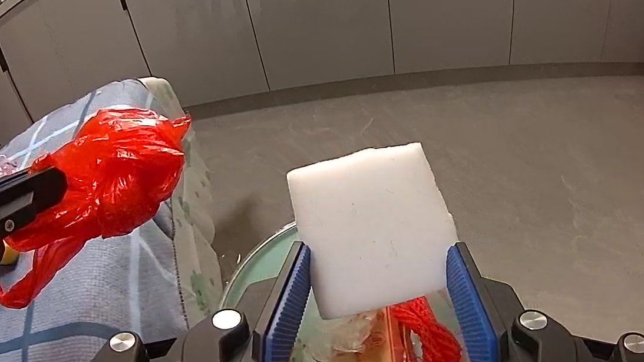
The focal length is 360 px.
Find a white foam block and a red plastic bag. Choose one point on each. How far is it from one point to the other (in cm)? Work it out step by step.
White foam block: at (370, 212), depth ≈ 12.6 cm
Red plastic bag: at (125, 161), depth ≈ 12.4 cm
Gap in the image plane ≈ 10.3 cm
Depth gap = 12.6 − 12.4 = 0.2 cm
Distance = √(gap in the image plane² + depth gap²) = √(10.3² + 0.2²) = 10.3 cm
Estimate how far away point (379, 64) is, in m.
1.16
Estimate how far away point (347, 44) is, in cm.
110.2
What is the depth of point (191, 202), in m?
0.52
